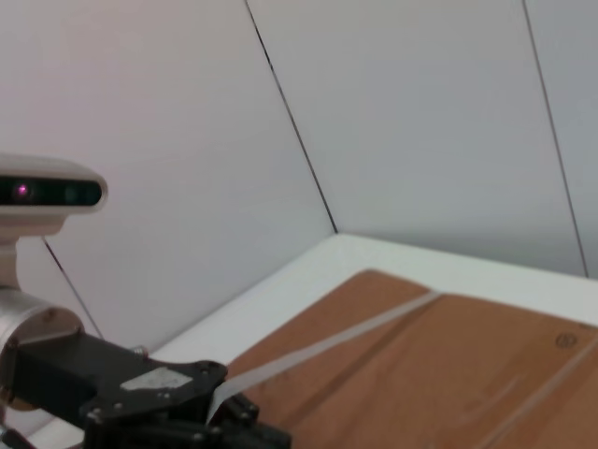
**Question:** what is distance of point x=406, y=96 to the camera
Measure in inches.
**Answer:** 28.2 inches

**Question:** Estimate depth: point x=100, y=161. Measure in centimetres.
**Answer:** 74.9 centimetres

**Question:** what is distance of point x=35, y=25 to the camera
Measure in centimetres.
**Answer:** 69.6 centimetres

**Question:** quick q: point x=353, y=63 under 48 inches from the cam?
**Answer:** Yep

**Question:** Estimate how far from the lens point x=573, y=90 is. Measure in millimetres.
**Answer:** 569 millimetres

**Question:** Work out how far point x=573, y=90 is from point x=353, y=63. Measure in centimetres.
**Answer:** 28.2 centimetres

